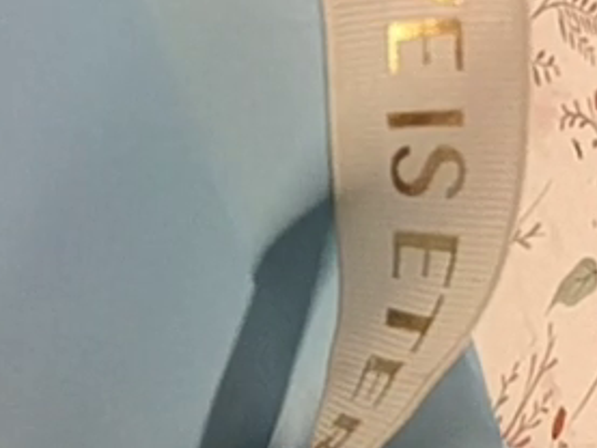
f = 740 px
is the spot at pixel (x=339, y=253) closer than 4 cm to the camera
Answer: no
So how far away from us is the spot at pixel (x=46, y=272) in this picture? Give it in centimeters. Roughly is fine.
Answer: 7 cm
How far from the spot at pixel (x=95, y=378) is the spot at pixel (x=356, y=300)? Give it in centimeters. Roughly is fine.
Answer: 3 cm
